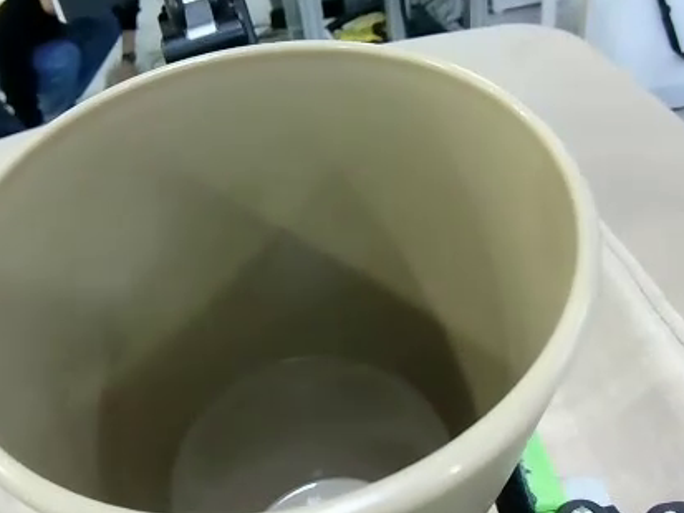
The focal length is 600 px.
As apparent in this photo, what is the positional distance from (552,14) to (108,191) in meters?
2.19

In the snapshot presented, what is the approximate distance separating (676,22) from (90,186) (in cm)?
206.4

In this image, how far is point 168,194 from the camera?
11.7 cm

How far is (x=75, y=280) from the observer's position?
4.10 inches

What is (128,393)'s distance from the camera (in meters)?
0.12

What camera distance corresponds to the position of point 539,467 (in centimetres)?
10.9

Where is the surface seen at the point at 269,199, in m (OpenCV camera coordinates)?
(-0.015, -0.012, 0.127)

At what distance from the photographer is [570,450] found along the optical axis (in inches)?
8.36

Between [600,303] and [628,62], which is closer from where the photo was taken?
[600,303]

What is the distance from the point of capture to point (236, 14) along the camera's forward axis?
21.0 cm

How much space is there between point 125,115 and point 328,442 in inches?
3.65

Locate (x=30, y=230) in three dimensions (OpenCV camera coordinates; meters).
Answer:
(-0.053, -0.004, 0.093)

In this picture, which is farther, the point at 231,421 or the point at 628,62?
the point at 628,62

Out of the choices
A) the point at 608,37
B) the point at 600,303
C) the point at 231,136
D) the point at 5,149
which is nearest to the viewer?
the point at 231,136

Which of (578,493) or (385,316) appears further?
(385,316)

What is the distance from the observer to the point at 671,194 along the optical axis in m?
0.32

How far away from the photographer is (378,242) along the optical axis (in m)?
0.13

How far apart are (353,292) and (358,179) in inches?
1.17

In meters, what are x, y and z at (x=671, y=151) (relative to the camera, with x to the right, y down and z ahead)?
(0.214, -0.065, 0.345)

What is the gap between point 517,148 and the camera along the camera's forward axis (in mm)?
94

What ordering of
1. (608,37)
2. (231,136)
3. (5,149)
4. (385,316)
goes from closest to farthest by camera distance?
(231,136), (385,316), (5,149), (608,37)

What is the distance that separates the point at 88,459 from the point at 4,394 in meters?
0.03

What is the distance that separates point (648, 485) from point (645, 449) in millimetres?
16
